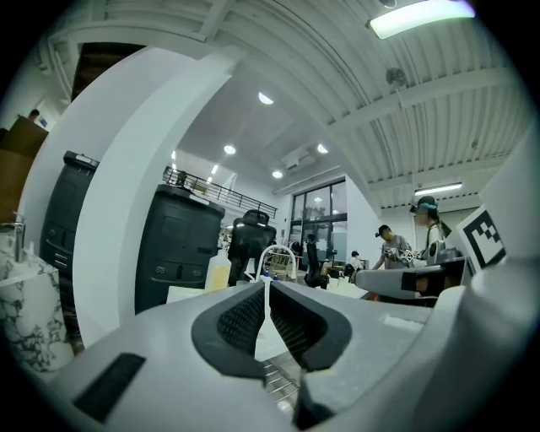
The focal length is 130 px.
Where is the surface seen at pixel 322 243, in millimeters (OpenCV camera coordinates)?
(2302, 1117, 5147)

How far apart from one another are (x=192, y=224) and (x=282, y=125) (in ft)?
14.211

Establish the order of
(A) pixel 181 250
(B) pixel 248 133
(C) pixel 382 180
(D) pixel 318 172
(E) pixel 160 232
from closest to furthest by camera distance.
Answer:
(E) pixel 160 232, (A) pixel 181 250, (C) pixel 382 180, (B) pixel 248 133, (D) pixel 318 172

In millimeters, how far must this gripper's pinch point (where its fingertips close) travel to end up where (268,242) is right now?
1316

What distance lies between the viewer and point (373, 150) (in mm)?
1674

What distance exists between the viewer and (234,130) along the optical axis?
400.3cm

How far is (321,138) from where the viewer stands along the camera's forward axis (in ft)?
5.227

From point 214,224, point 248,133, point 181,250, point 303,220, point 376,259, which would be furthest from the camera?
point 303,220

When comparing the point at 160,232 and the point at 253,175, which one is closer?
the point at 160,232

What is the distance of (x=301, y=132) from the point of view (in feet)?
12.383

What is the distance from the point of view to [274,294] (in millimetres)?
94

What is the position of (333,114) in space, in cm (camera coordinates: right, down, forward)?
(87.6, -139.7, 133.2)

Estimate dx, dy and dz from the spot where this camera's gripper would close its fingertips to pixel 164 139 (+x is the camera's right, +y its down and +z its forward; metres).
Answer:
(-0.436, -0.372, 0.274)

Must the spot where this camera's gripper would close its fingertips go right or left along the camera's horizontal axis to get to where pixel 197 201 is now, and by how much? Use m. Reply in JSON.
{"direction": "left", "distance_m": 0.432}

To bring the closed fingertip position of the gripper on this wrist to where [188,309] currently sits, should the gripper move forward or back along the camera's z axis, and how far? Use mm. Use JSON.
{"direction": "back", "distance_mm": 54}

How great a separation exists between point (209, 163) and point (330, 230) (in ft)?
20.319

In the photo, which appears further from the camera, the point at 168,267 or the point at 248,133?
the point at 248,133

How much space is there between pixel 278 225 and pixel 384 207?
498.9 cm

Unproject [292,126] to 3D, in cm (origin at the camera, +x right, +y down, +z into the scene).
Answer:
(77.2, -298.2, 363.9)

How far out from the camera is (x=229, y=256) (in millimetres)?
1184

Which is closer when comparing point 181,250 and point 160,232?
point 160,232

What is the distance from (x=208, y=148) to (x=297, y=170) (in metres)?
4.103

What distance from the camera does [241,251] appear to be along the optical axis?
4.085 ft

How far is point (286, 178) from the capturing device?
635.8cm

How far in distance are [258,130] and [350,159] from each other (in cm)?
340.6

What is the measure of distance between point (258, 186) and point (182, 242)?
6576 millimetres

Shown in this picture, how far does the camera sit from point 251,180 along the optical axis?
22.135 ft
